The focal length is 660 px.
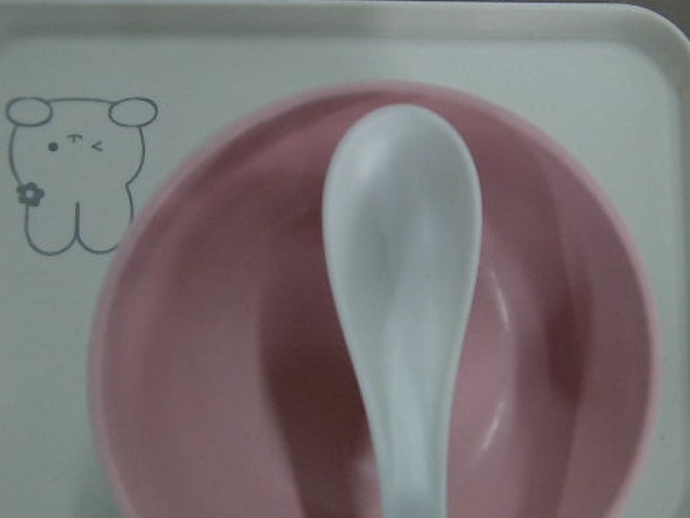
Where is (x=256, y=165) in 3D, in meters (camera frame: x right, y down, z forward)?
(-0.028, -0.030, 0.211)

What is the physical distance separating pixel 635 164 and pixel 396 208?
137mm

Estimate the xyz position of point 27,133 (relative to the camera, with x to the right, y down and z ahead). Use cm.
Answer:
(-12.5, -5.0, 26.0)

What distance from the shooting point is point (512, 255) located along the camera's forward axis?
0.227m

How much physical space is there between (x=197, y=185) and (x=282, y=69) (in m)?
0.084

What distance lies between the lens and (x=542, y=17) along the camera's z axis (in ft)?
0.859

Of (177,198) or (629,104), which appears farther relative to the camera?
(629,104)

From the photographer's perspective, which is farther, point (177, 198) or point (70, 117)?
point (70, 117)

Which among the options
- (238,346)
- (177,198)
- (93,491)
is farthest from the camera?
(93,491)

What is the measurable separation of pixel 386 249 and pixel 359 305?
1.7 centimetres

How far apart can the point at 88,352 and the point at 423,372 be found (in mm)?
151

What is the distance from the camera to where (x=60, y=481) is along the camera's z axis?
0.826 feet

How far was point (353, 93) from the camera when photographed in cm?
20.1

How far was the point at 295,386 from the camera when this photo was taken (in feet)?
0.772

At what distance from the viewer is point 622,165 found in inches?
10.33

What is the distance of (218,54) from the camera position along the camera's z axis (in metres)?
0.263

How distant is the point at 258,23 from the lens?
261mm

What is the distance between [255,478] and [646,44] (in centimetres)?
22.4

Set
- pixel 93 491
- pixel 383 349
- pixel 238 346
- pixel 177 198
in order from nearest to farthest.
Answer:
pixel 383 349
pixel 177 198
pixel 238 346
pixel 93 491

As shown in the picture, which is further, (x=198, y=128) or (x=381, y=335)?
(x=198, y=128)

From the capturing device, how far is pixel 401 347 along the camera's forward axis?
163 mm

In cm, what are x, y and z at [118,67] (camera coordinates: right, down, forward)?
(-9.0, -7.6, 26.2)

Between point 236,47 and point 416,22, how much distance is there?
0.239 feet
